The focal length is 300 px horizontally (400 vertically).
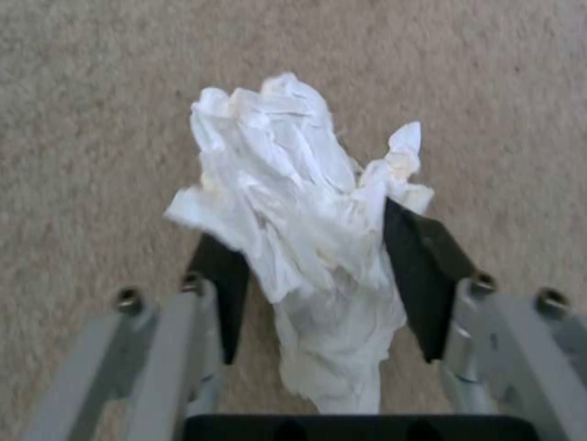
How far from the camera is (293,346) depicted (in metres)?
0.112

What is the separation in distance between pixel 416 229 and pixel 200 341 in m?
0.071

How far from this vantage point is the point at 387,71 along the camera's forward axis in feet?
0.484

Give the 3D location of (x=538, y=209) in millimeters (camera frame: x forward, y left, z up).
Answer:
(146, -121, 3)

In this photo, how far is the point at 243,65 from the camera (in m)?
0.139

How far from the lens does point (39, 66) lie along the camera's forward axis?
0.411 feet

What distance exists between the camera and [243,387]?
116 mm

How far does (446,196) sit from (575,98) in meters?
0.087

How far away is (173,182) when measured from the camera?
0.125m

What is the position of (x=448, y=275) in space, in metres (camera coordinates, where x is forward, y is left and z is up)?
(0.081, -0.043, -0.012)

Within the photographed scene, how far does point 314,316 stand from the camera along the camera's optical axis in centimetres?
11.0

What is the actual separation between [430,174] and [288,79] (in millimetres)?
76

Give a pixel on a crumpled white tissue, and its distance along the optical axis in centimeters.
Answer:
[293, 209], 11.2 centimeters

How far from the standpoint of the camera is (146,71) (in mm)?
132

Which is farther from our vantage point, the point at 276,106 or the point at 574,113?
the point at 574,113

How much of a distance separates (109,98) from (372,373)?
139 millimetres

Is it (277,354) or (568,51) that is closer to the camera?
(277,354)

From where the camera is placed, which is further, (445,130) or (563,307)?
(445,130)
